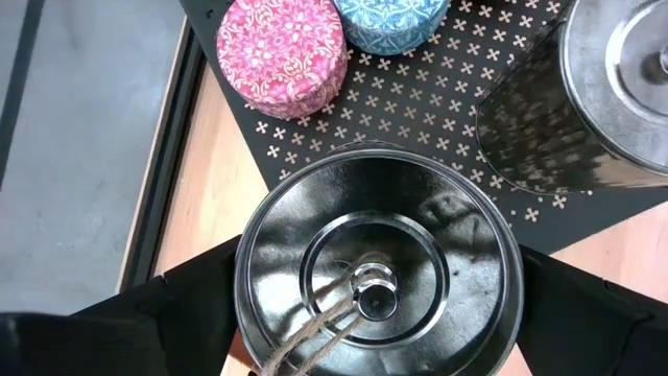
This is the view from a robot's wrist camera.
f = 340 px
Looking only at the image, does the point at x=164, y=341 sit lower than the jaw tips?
Yes.
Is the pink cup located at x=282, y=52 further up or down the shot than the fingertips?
Up.
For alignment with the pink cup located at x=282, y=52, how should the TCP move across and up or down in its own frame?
3.6 cm left, 6.3 cm up.
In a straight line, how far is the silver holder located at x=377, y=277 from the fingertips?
2.9 cm.
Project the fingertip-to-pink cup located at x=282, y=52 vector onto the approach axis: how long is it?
7.4 cm.
